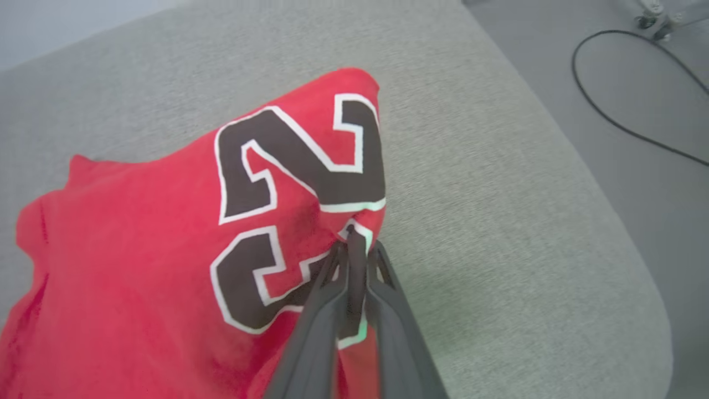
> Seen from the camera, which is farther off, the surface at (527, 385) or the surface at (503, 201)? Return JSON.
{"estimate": "surface at (503, 201)"}
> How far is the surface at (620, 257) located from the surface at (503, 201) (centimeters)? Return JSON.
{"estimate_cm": 8.4}
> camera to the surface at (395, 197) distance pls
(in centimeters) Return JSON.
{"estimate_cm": 19.0}
